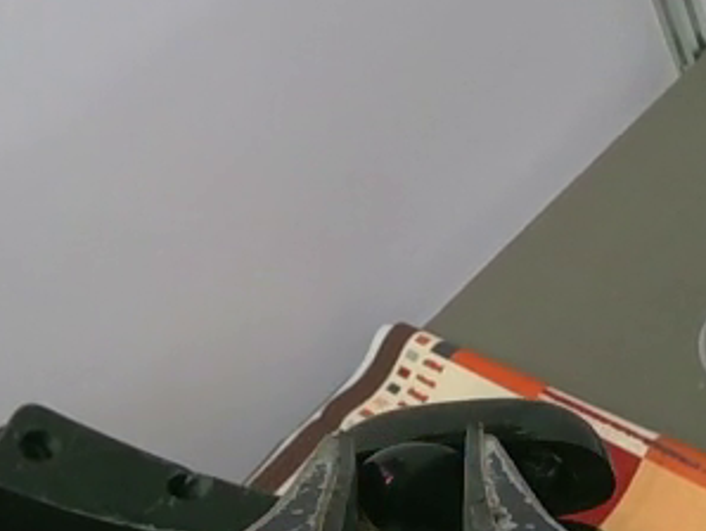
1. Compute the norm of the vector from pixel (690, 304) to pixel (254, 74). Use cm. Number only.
33.8
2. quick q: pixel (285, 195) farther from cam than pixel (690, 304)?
yes
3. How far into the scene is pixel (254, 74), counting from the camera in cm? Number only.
66.8
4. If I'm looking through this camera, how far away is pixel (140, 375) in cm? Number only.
66.6
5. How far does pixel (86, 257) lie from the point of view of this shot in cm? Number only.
63.3
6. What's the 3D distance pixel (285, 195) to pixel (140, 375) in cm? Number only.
16.6
